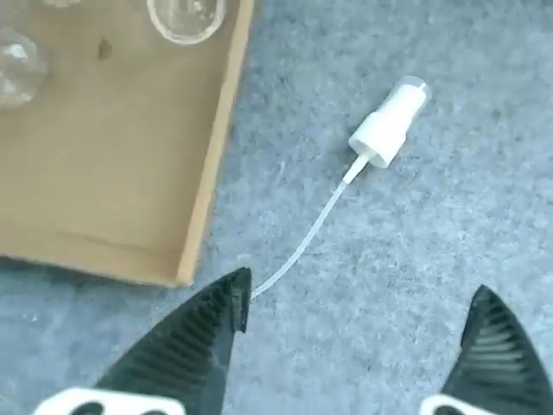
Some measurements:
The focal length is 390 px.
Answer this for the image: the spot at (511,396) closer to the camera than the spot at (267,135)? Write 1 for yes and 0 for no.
1

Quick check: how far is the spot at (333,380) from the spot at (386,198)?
10.0 centimetres.

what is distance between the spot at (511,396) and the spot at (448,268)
13.7 centimetres.

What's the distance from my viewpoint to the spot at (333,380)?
20.6 centimetres.

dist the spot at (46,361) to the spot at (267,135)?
16.1 centimetres.

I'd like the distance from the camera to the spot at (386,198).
20.4 centimetres.

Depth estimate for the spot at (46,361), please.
19.8 centimetres.

